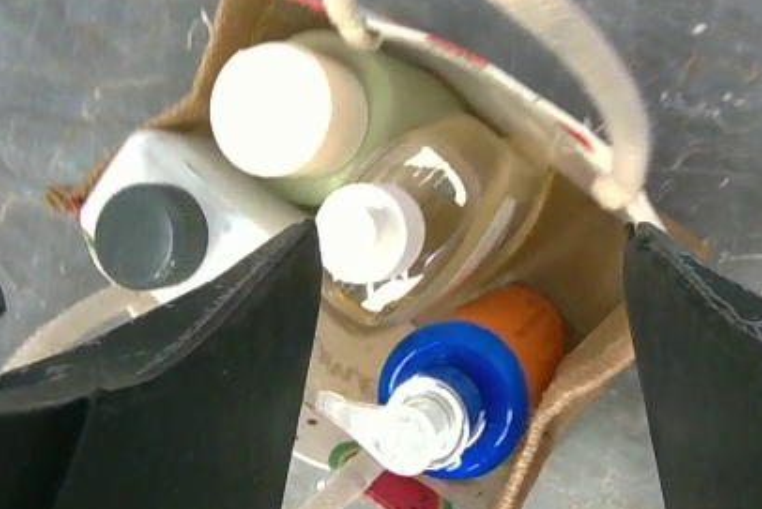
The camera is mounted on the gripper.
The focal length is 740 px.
axial distance tip to the yellowish bottle at <443, 207>	60 millimeters
remaining fingertip advance to the pale green bottle at <304, 106>	93 millimeters
lateral correction for the dark cap	left
the dark cap z distance from camera	237 millimeters
